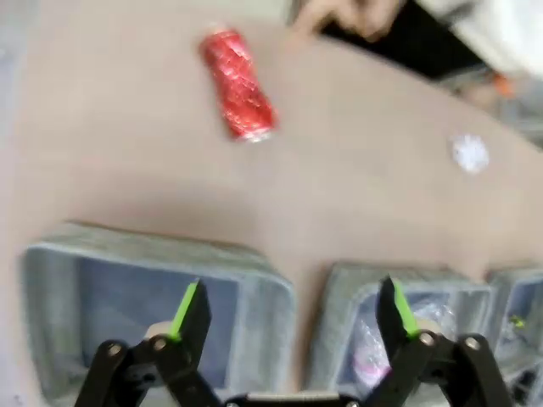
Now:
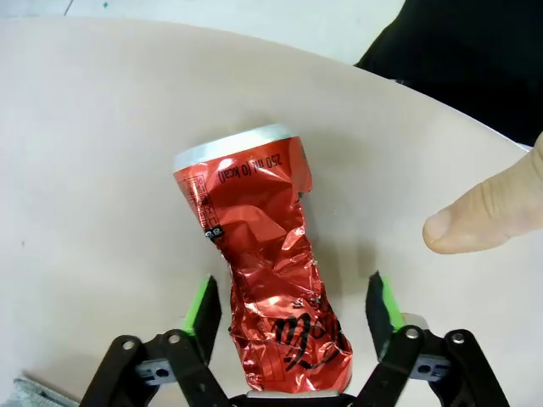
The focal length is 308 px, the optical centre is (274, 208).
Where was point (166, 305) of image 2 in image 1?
[190, 124]
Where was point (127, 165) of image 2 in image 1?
[176, 63]
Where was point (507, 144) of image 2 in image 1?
[334, 51]
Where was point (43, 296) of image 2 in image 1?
[110, 138]
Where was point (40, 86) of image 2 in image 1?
[127, 33]
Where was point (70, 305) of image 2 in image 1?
[130, 138]
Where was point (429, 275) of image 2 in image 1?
[308, 104]
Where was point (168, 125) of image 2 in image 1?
[194, 48]
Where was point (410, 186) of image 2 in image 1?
[290, 67]
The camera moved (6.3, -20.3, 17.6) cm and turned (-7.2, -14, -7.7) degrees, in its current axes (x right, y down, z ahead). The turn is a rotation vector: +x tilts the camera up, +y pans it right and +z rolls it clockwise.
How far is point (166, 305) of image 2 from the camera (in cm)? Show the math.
Same point in image 1: (190, 124)
Lens distortion: too large to triangulate
Estimated depth ≈ 16.0 cm
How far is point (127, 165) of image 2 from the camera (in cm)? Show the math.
Same point in image 1: (176, 63)
Lens distortion: too large to triangulate
Estimated depth ≈ 14.3 cm
